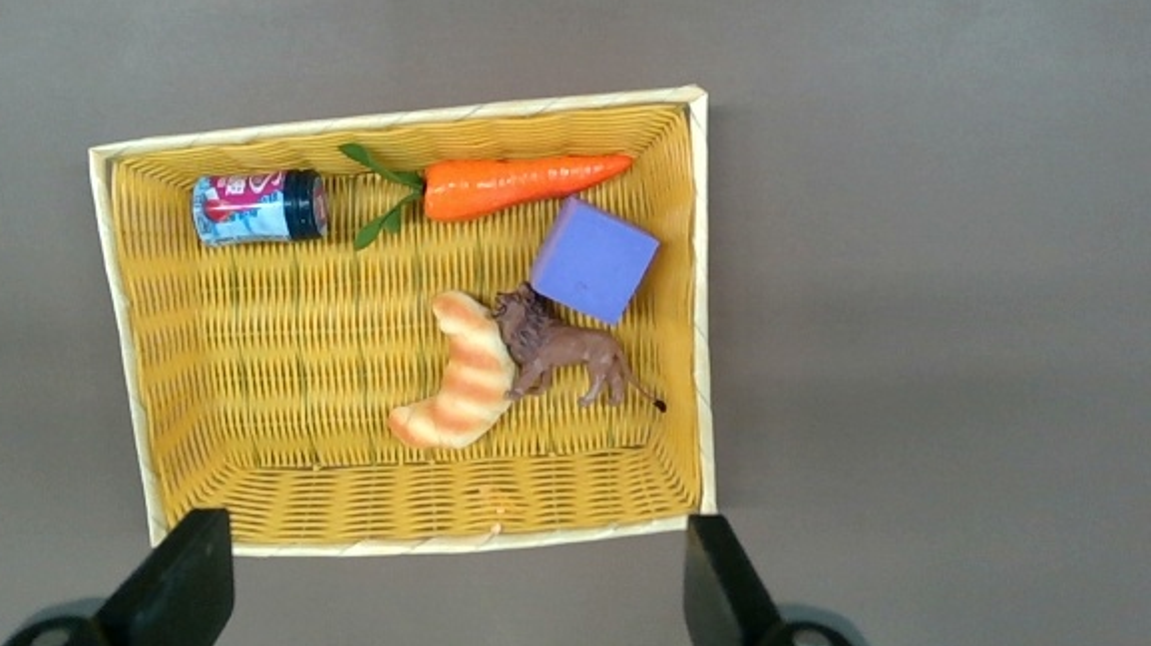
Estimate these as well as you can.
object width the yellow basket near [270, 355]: 0.38 meters
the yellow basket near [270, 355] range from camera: 0.57 meters
